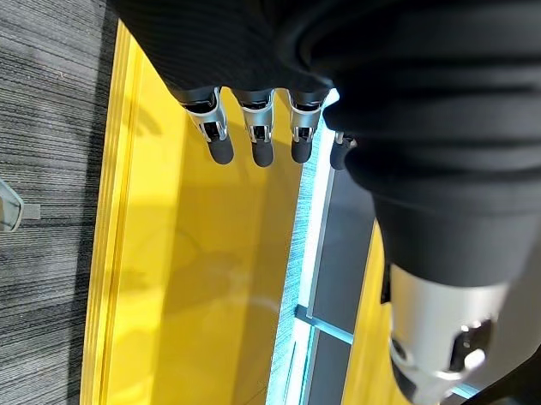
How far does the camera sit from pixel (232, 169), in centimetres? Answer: 49.7 centimetres
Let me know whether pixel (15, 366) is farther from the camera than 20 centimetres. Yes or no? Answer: yes
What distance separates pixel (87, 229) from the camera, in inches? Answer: 18.9 inches
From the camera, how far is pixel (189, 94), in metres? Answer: 0.113 metres
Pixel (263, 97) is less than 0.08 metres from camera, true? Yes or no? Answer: no
